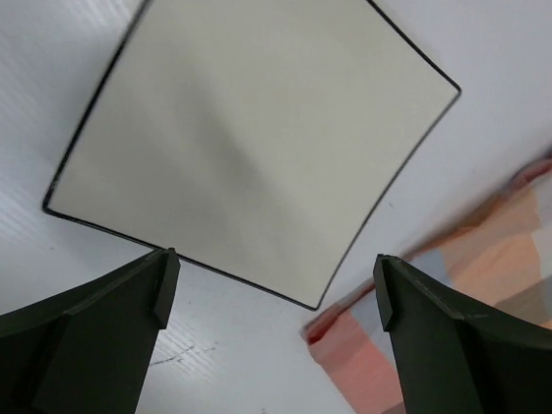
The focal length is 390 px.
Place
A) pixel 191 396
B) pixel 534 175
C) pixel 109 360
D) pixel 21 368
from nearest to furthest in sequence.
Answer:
pixel 21 368 → pixel 109 360 → pixel 191 396 → pixel 534 175

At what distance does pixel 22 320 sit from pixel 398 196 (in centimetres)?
30.6

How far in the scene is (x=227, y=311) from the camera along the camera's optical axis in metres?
0.316

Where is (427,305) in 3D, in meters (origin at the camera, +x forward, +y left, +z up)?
(0.097, -0.039, -0.025)

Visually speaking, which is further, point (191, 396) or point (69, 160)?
point (191, 396)

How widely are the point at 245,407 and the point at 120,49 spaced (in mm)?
318

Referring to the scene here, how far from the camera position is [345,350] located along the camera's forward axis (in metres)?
0.363

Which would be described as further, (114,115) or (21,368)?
(114,115)

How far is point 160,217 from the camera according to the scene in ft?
0.879

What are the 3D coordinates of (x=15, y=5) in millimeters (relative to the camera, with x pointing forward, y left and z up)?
(203, 133, 103)

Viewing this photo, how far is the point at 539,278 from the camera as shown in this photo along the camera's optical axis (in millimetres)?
432

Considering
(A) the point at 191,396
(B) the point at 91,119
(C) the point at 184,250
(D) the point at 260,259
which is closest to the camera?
(B) the point at 91,119

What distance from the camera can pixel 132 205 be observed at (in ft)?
0.847

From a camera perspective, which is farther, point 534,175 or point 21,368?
point 534,175

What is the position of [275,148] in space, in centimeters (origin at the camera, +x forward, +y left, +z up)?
(28.1, 0.1, 4.2)

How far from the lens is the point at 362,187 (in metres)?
0.322

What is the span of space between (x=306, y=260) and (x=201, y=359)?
0.122 m

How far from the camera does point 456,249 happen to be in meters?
0.361

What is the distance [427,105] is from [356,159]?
7.7 centimetres

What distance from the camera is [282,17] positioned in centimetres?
25.2

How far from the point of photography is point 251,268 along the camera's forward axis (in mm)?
309

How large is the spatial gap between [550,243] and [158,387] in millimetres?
420

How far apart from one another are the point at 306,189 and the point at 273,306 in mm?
107
